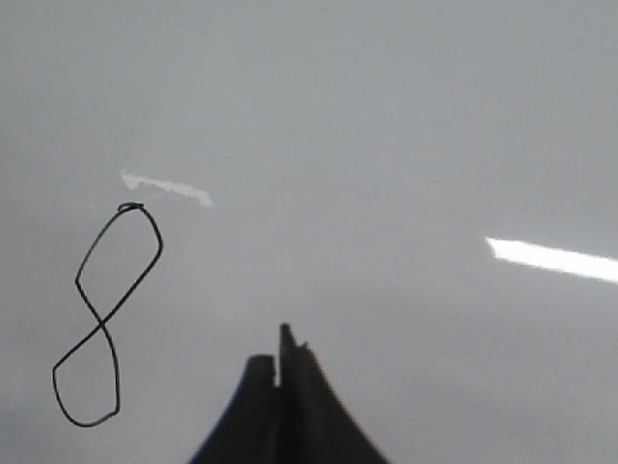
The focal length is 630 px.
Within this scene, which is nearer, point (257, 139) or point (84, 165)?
point (257, 139)

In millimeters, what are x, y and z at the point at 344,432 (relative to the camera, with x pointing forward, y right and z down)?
(85, 5, 27)

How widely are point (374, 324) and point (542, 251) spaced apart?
4.17 inches

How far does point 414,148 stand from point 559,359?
0.480 feet

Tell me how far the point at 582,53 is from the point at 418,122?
97 millimetres

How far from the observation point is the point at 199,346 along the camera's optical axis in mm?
431

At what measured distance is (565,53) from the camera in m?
0.37

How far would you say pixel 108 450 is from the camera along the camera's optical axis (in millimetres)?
446

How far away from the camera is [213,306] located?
0.43 m

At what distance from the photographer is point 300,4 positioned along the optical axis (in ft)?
1.40

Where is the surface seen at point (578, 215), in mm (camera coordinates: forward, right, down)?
(364, 150, -9)

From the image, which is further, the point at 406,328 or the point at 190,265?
the point at 190,265

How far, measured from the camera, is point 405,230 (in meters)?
0.39

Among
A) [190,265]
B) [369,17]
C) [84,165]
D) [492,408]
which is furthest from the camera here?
[84,165]

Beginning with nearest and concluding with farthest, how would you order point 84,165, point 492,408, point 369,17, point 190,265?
point 492,408, point 369,17, point 190,265, point 84,165

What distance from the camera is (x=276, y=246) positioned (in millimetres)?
419

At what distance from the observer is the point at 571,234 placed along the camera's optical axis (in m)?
0.36

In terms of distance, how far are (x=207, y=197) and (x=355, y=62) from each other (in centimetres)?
13.5

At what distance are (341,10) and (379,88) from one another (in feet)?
0.20

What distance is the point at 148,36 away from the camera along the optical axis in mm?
462

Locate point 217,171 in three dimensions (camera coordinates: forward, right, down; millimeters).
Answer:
(438, -64, -42)

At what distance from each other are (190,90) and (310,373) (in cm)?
37.5

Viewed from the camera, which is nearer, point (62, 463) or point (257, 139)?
point (257, 139)
